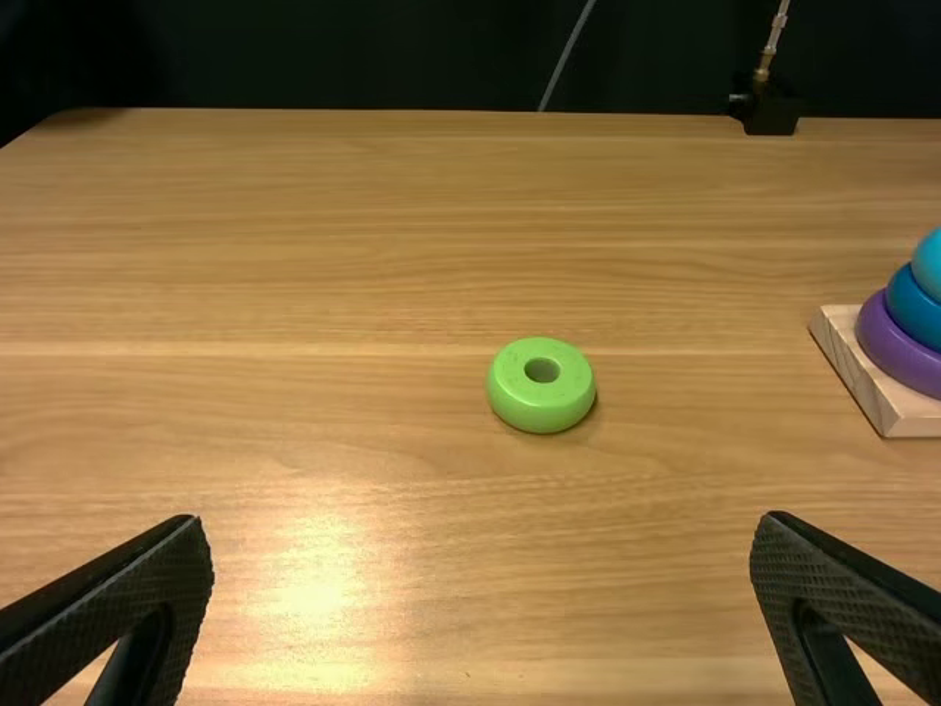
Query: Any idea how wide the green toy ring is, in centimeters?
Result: ~4.9cm
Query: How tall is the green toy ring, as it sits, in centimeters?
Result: ~2.0cm
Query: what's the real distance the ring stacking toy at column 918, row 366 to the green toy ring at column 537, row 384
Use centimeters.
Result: ~17.5cm
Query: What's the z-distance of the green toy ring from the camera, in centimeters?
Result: ~26.8cm
